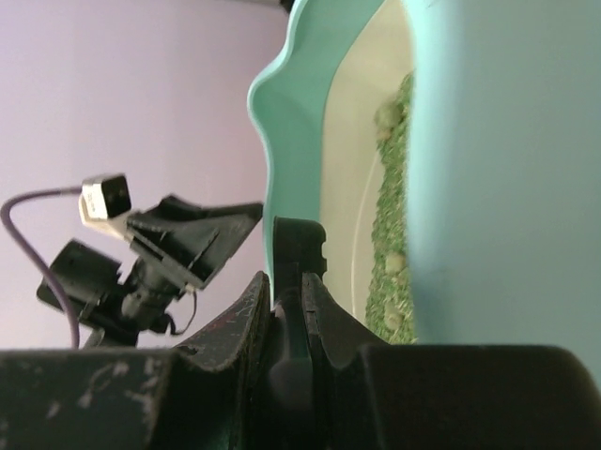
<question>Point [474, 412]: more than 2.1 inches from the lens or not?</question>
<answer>nope</answer>
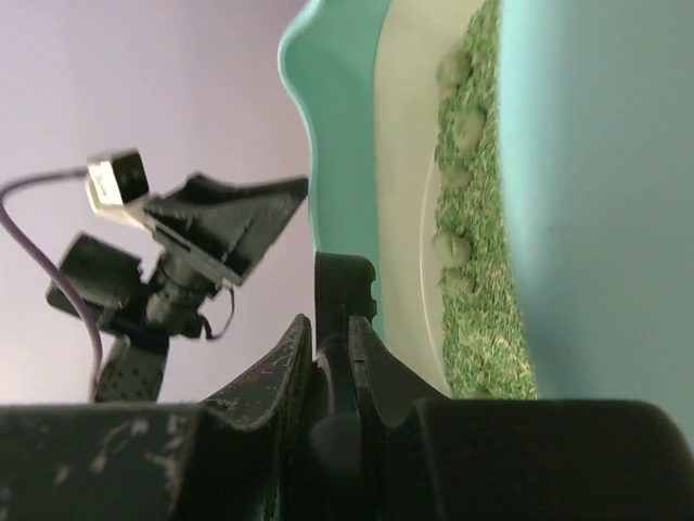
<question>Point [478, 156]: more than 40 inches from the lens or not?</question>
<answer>nope</answer>
